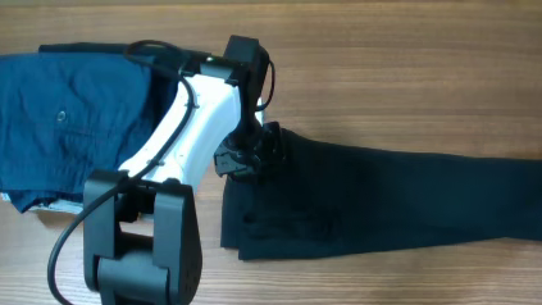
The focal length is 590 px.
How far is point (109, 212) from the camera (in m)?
0.51
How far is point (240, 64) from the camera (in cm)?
66.8
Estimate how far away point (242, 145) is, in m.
0.78
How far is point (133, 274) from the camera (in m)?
0.53
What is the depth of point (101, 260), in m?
0.53
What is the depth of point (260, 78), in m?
0.77
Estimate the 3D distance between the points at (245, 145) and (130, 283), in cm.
30.5
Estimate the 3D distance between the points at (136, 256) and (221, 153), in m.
0.33
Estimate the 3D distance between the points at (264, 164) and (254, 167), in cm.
1.5
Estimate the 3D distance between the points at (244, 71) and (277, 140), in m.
0.18
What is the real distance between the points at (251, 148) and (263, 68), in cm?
10.6
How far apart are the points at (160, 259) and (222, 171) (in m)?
0.32
